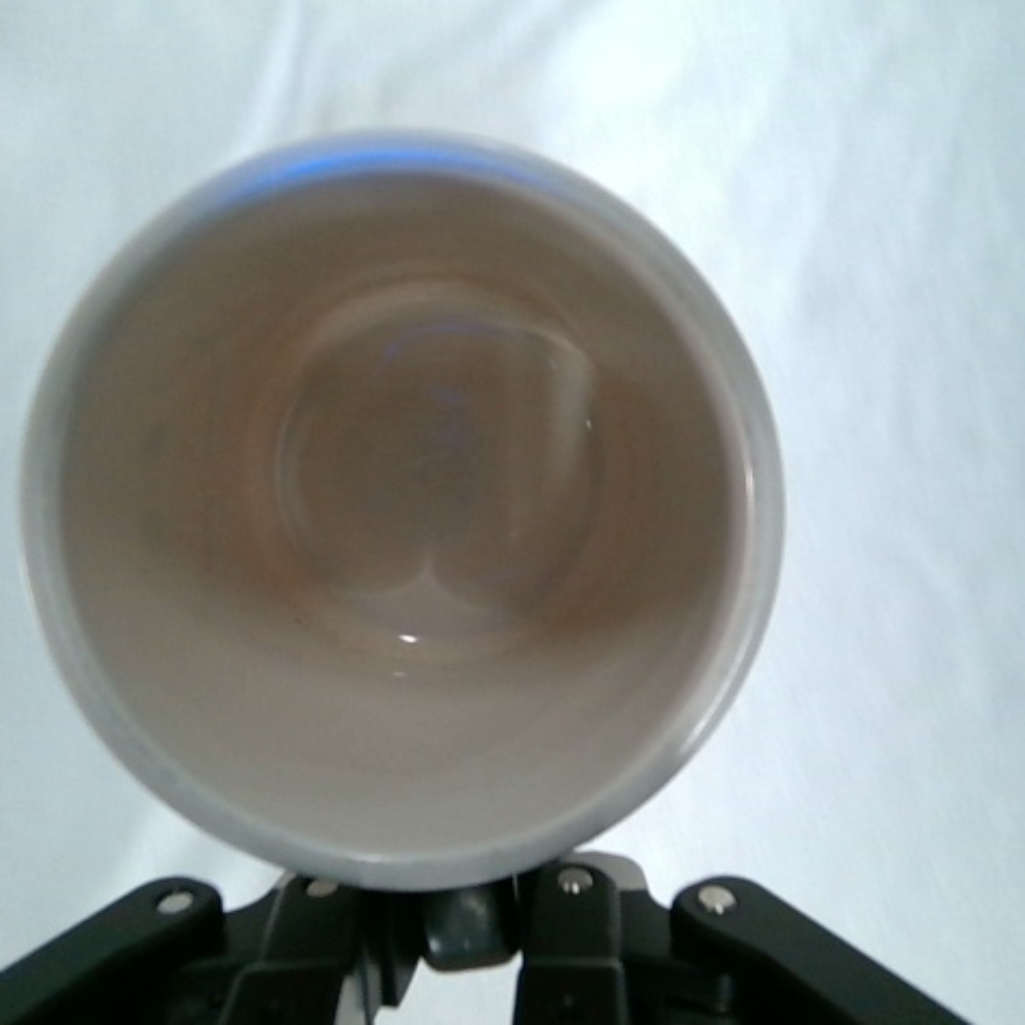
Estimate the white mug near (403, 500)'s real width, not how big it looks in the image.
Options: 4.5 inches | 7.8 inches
4.5 inches
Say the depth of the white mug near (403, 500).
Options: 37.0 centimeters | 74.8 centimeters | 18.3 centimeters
18.3 centimeters
